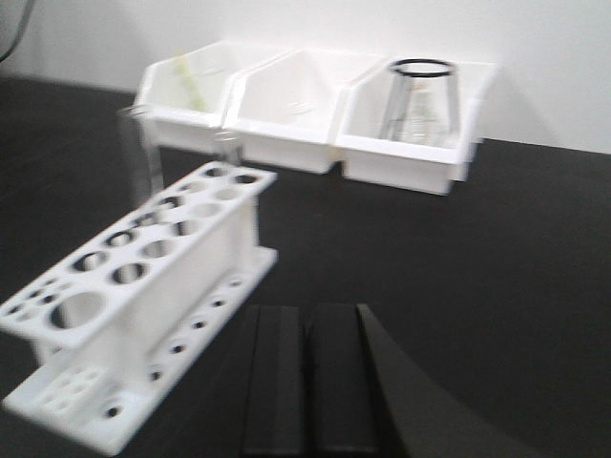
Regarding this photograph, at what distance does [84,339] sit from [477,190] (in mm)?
509

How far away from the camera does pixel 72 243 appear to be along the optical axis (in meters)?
0.534

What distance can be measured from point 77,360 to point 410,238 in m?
0.348

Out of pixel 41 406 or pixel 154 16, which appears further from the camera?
pixel 154 16

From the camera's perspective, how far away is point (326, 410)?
0.081 m

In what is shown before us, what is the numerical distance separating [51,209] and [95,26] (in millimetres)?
538

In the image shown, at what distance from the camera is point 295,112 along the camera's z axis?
0.763 metres

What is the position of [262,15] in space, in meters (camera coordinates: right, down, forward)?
(-0.073, -0.340, 0.809)

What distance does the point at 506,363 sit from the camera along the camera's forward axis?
36.8 cm

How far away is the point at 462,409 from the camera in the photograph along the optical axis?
0.077m

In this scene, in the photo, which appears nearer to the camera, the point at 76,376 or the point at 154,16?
the point at 76,376

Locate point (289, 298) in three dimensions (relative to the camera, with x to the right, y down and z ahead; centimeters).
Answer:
(-1.4, 7.7, 43.8)

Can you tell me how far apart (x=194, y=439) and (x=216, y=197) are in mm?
336

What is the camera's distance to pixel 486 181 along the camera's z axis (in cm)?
65.0

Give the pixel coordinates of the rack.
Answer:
(143, 285)

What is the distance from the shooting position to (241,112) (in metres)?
0.647

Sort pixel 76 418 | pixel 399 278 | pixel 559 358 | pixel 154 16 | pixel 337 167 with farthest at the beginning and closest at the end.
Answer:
pixel 154 16 → pixel 337 167 → pixel 399 278 → pixel 559 358 → pixel 76 418

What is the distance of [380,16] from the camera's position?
72.5cm
